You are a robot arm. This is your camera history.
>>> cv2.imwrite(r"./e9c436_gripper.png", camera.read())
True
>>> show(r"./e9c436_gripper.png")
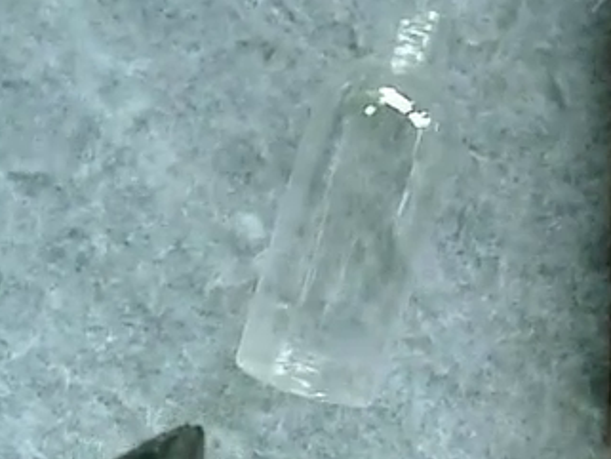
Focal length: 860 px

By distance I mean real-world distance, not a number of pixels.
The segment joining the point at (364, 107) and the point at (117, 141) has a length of 75 mm.
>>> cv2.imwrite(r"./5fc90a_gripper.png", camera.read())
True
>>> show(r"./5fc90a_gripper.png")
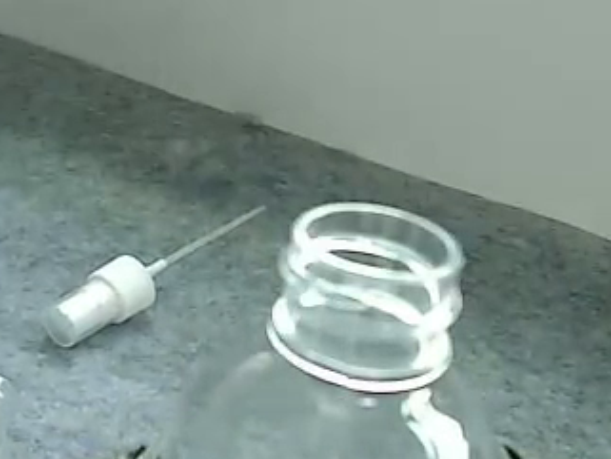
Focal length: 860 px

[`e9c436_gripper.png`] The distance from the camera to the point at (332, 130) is 264 mm.
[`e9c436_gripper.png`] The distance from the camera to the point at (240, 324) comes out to 262 mm.
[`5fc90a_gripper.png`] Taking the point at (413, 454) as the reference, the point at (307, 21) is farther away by 399 mm.
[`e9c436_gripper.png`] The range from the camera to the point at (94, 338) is 258 mm.
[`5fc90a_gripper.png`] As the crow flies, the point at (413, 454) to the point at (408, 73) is 402 mm.
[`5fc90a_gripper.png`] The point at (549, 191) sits 463 mm from the camera.
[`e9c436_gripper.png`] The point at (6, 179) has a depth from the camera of 255 mm.
